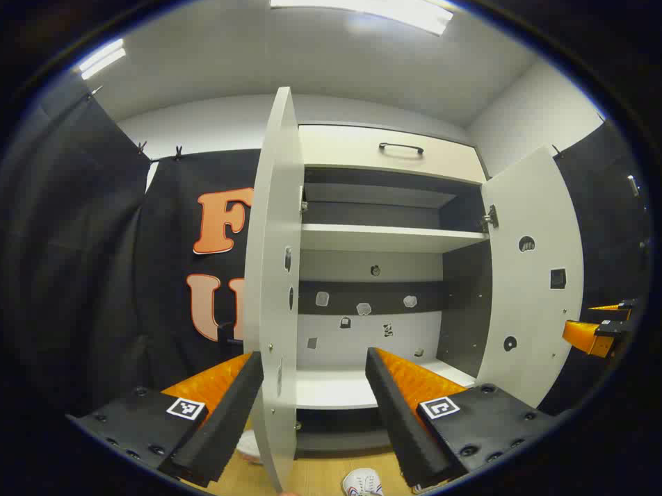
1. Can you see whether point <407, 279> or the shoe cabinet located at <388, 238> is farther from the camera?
Point <407, 279>.
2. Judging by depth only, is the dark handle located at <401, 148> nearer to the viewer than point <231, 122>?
Yes.
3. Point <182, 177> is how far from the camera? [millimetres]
799mm.
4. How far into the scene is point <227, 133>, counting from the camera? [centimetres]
104cm.
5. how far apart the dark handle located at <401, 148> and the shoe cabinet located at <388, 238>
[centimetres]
27cm.
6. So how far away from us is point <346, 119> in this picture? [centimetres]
143cm.
